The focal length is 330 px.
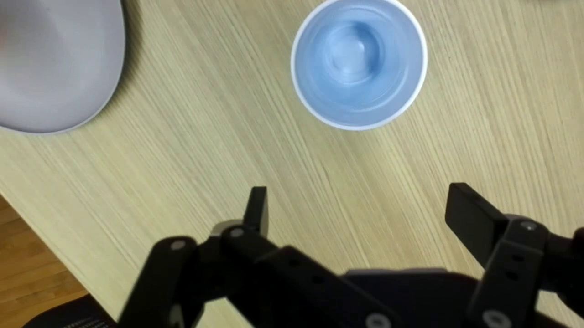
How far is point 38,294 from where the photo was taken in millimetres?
1726

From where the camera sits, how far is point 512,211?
36.9cm

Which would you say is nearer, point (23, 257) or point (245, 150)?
point (245, 150)

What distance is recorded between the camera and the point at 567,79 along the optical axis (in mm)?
316

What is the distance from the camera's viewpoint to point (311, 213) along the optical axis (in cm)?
39.9

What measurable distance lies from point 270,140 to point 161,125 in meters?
0.13

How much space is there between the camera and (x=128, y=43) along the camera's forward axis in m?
0.35

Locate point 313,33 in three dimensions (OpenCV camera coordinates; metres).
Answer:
(0.016, -0.108, 0.277)

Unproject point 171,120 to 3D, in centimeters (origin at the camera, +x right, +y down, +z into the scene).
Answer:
(-13.9, -5.0, 37.9)

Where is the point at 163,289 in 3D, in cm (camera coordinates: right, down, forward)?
(-3.5, 3.4, 8.9)

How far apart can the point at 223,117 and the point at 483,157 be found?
282 millimetres

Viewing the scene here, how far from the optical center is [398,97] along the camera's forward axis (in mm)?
259

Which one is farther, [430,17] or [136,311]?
[430,17]

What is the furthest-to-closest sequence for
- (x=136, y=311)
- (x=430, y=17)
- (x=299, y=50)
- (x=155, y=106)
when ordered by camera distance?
(x=155, y=106), (x=430, y=17), (x=299, y=50), (x=136, y=311)

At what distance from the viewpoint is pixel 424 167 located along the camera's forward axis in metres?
0.36

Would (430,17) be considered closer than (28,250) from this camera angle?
Yes

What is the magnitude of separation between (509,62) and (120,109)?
1.342 ft

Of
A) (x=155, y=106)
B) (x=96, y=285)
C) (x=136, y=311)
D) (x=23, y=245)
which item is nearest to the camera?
(x=136, y=311)

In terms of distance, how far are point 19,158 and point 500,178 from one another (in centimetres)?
56.4

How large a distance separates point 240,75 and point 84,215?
282 millimetres

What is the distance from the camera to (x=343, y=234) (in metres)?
0.40

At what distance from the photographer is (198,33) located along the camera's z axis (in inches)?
13.54

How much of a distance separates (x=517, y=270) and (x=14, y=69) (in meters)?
0.49
